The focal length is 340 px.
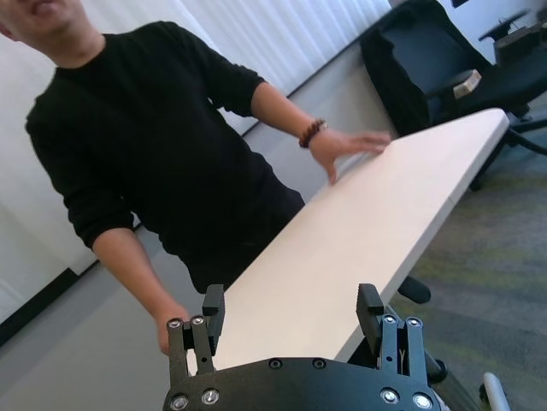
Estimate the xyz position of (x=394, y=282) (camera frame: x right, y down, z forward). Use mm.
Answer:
(141, 83, 378)

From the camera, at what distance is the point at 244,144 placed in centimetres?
90.9

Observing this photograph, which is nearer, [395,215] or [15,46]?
[395,215]

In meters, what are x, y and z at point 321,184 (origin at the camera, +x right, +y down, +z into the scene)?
(0.257, -0.120, 1.650)

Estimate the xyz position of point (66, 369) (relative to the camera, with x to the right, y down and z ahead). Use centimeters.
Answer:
(-70.9, 55.9, 115.9)

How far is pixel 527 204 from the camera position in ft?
4.740

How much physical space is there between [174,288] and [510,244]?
1360 mm

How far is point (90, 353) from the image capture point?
1.192 m

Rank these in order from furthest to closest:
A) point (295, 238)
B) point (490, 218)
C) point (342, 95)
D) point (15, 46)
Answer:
point (342, 95) > point (490, 218) > point (15, 46) > point (295, 238)

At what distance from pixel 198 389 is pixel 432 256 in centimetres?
170.4

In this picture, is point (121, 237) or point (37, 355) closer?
point (121, 237)

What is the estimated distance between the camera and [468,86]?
4.996ft

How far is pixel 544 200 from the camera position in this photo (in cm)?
140.1

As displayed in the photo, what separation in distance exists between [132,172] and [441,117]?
1.532 metres

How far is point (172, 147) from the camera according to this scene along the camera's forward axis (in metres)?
0.776

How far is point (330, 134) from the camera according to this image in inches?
30.10

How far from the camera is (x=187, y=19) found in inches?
54.75

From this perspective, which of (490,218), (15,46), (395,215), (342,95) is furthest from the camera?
(342,95)

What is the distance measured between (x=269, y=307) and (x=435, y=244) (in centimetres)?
139.9

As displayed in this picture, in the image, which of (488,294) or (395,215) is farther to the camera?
(488,294)

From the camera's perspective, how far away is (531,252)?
4.087 feet

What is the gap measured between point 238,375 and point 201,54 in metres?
0.874

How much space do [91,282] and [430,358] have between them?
1110mm
